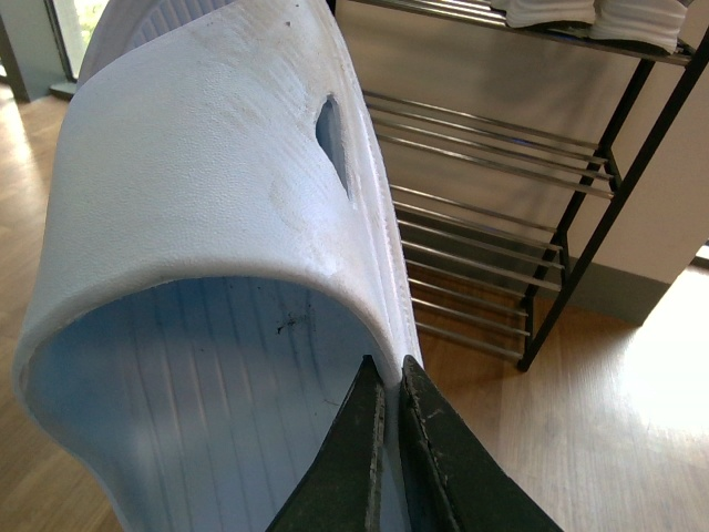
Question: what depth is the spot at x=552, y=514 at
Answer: Approximately 23.3 inches.

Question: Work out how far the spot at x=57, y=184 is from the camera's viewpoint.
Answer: Approximately 3.5 inches.

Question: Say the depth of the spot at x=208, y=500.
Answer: Approximately 5.0 inches.

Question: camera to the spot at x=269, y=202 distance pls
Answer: Approximately 2.9 inches.

